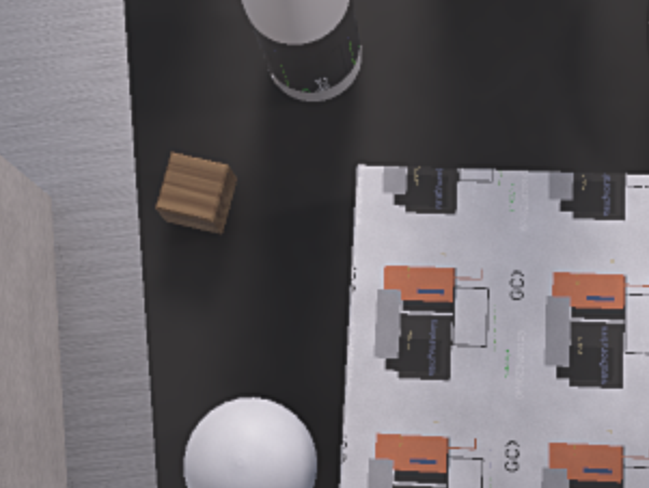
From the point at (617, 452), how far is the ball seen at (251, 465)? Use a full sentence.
A straight line from the point at (617, 452) to the ball seen at (251, 465) would be 0.158 m long.
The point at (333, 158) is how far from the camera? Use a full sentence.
From the viewpoint of this photo, the point at (333, 158) is 0.682 m away.
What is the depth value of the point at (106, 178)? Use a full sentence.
The camera is separated from the point at (106, 178) by 1.552 m.
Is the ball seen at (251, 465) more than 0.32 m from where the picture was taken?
yes
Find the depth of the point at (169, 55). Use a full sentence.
The z-distance from the camera to the point at (169, 55) is 0.701 m.
